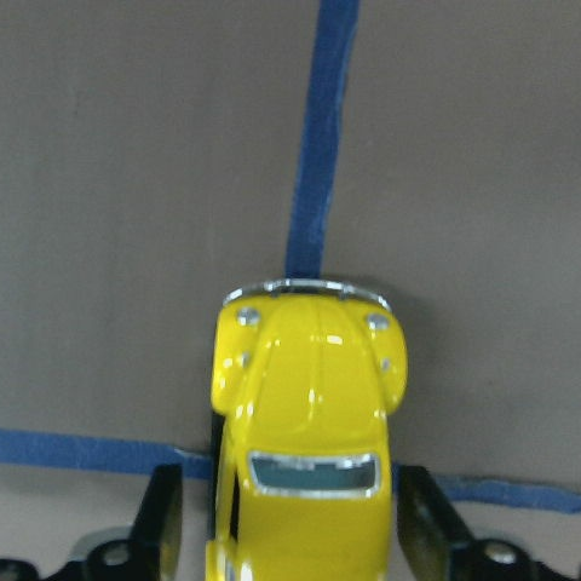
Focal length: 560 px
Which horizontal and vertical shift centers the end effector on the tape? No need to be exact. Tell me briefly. Just 0 inches to the right and 4 inches up.
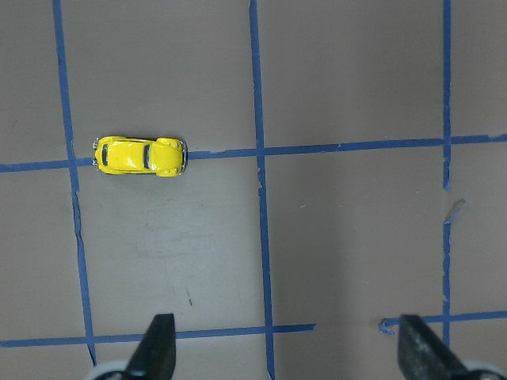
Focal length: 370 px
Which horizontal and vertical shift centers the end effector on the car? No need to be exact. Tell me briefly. Just 6 inches to the left and 3 inches up.
